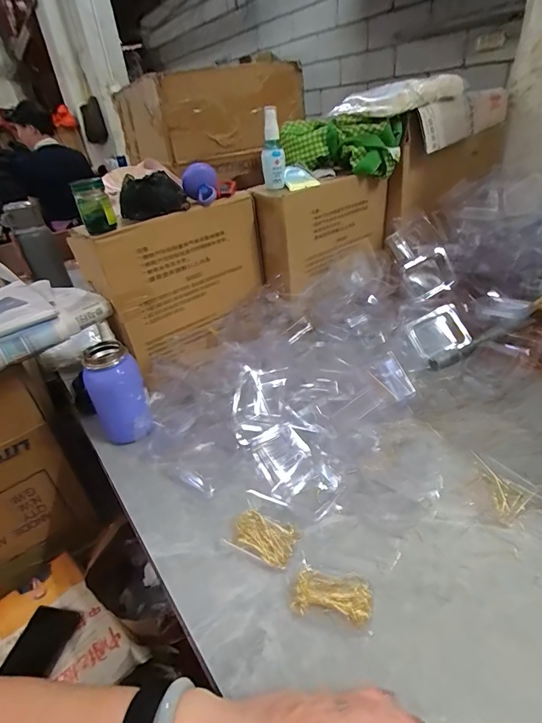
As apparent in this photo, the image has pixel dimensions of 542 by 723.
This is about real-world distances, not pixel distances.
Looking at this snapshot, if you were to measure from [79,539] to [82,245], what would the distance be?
1.955 ft

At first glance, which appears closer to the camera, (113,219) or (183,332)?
(113,219)

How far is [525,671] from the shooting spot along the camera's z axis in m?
0.31

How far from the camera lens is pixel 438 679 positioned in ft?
1.01

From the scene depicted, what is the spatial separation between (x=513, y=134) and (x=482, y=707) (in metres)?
1.03

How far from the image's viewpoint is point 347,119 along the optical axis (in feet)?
2.31

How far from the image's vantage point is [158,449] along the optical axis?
0.55 metres

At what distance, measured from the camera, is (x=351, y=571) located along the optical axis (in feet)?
1.26

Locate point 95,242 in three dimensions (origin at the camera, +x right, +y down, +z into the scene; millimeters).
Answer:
(-247, -167, 543)

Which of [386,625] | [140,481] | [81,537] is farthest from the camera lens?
[81,537]

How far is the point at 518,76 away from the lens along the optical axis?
2.702ft

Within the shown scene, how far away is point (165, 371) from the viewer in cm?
65.6

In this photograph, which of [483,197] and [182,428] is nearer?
[182,428]

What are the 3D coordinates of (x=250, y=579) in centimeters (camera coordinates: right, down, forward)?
(-2.1, 21.9, 38.9)

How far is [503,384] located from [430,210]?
17.46 inches

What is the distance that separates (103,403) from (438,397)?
0.49 metres

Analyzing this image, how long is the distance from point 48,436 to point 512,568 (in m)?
0.69

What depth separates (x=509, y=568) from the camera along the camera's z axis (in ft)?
1.22

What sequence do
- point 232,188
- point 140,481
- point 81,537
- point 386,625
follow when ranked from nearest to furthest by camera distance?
point 386,625, point 140,481, point 232,188, point 81,537

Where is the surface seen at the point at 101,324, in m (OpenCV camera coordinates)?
(-0.272, -0.059, 0.617)

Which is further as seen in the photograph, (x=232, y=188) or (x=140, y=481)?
(x=232, y=188)

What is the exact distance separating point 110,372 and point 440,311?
53.6 centimetres

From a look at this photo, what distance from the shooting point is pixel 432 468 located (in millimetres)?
480
